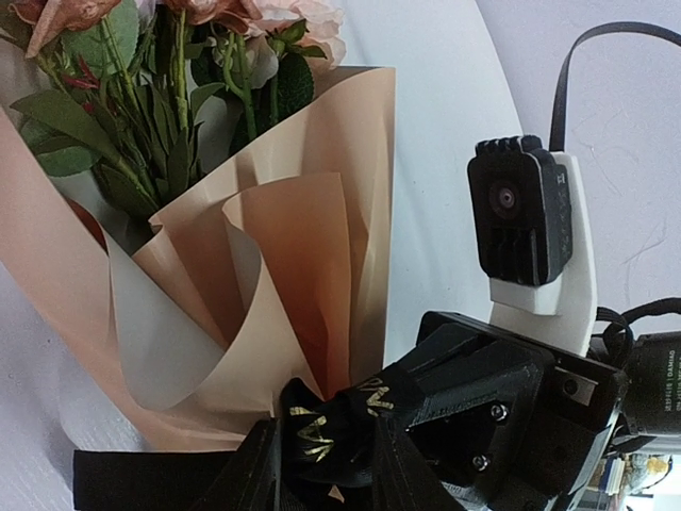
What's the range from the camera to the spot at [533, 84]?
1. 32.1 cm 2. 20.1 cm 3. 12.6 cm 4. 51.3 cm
4.
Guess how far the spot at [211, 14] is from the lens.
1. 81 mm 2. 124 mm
2.
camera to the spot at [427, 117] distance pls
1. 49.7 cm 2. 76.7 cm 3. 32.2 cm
3.
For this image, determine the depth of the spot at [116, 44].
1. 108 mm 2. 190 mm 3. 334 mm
1.
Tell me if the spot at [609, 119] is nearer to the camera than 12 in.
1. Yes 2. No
2.
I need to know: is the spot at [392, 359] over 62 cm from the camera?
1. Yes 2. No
2.
